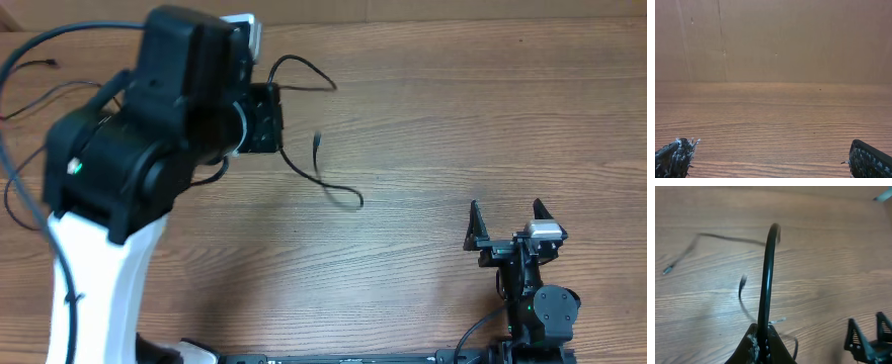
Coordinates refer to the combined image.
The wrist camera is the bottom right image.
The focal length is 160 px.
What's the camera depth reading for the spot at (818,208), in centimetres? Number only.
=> 72.2
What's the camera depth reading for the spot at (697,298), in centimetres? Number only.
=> 45.6
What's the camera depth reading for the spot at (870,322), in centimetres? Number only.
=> 67.8
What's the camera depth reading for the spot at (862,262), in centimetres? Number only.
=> 74.5
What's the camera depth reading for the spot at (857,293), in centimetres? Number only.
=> 68.8
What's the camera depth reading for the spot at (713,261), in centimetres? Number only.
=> 49.9
